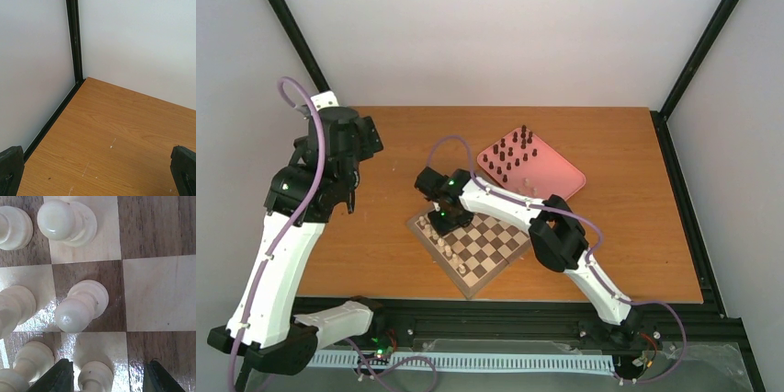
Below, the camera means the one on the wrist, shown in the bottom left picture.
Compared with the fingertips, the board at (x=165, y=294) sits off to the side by 2 centimetres to the right.
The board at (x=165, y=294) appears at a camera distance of 9 centimetres.
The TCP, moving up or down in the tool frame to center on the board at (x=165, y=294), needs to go 3 centimetres up.
